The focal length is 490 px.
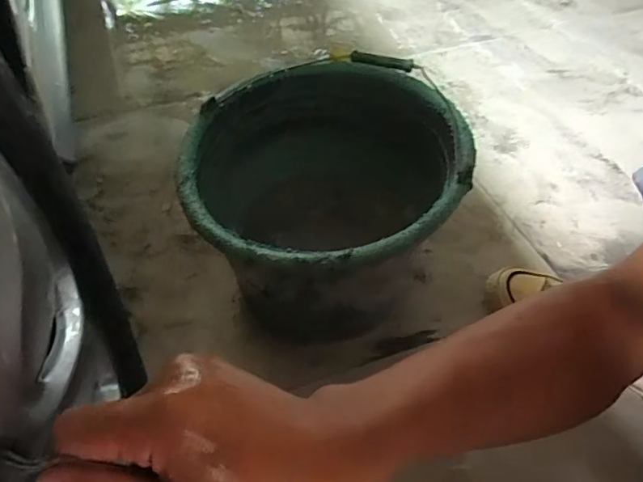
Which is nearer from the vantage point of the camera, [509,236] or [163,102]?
[509,236]

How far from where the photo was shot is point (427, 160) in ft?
1.948

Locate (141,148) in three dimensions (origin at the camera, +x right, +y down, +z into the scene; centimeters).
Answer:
(-30.0, -15.5, 81.2)

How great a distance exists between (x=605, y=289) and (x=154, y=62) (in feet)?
3.123

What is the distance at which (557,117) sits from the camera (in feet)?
2.828

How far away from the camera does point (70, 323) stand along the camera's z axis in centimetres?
28.8

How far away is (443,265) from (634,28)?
0.843 m

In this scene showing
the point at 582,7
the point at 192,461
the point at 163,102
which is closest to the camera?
the point at 192,461

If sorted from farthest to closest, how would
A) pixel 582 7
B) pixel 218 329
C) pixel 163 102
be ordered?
1. pixel 582 7
2. pixel 163 102
3. pixel 218 329

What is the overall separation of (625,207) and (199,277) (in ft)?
1.989

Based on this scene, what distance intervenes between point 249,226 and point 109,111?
44.9 centimetres

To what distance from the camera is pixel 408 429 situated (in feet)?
0.732

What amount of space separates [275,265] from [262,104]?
26.3 centimetres

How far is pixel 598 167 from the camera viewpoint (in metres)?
0.773

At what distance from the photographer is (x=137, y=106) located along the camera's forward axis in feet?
2.879

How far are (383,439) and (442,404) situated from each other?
0.041 meters

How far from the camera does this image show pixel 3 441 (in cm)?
18.2

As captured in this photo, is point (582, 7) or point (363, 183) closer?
point (363, 183)

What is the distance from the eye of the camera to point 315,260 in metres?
0.393

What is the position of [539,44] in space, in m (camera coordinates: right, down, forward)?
(0.449, -0.404, 1.030)

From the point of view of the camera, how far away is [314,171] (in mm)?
608

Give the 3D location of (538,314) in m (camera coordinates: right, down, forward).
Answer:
(0.126, 0.043, 0.292)
